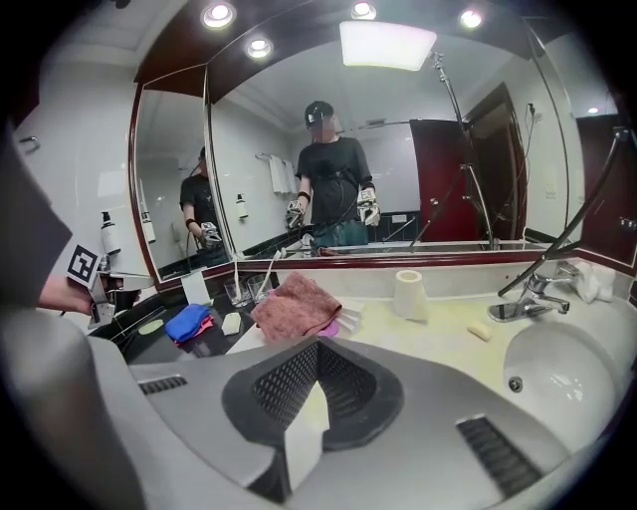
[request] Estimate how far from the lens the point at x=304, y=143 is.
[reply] About 159.4 cm.
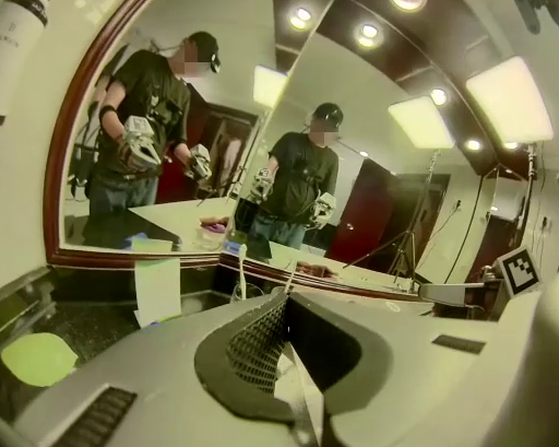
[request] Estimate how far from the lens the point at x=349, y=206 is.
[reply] About 187.5 cm.
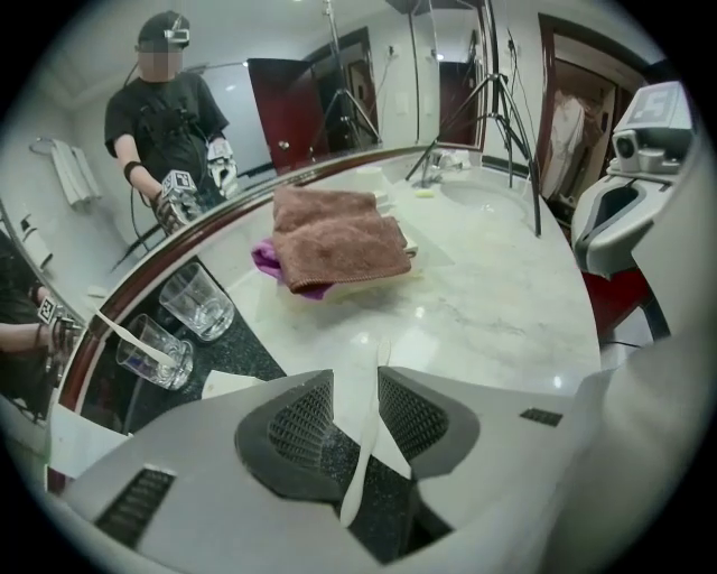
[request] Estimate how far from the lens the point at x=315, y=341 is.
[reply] About 19.7 cm.
